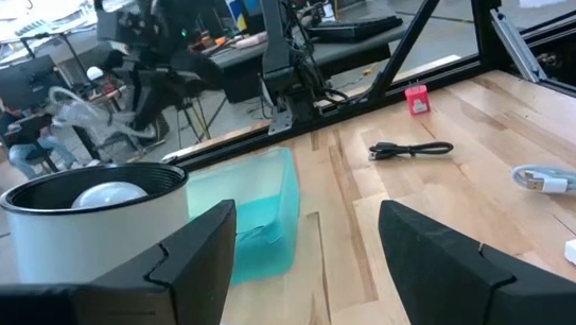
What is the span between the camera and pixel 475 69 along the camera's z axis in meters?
0.678

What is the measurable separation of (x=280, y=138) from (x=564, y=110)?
487 millimetres

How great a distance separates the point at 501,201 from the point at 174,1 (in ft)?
1.490

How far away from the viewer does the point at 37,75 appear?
3174 mm

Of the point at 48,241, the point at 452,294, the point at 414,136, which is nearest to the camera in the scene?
the point at 452,294

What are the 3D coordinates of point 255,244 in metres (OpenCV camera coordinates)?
(-0.037, 0.092, 0.385)

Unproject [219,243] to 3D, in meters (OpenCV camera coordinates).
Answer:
(-0.017, 0.019, 0.082)

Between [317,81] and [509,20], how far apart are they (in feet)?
1.140

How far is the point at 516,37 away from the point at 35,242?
27.68 inches

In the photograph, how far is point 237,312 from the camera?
1.260 ft

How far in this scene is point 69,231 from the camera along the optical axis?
0.194m

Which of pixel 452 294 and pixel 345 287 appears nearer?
pixel 452 294

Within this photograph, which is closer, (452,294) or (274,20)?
(452,294)

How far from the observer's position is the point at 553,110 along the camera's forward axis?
0.540m

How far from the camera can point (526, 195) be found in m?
0.410

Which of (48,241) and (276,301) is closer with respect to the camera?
(48,241)

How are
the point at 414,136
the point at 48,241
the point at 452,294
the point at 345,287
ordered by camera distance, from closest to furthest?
the point at 452,294 → the point at 48,241 → the point at 345,287 → the point at 414,136

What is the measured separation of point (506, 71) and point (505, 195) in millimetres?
395

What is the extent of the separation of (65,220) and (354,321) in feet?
0.870

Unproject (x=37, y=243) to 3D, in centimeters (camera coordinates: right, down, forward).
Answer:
(-14.2, 4.6, 19.0)

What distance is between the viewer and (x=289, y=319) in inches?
14.06

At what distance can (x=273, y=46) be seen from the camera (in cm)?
65.1

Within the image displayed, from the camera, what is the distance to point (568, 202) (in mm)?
385
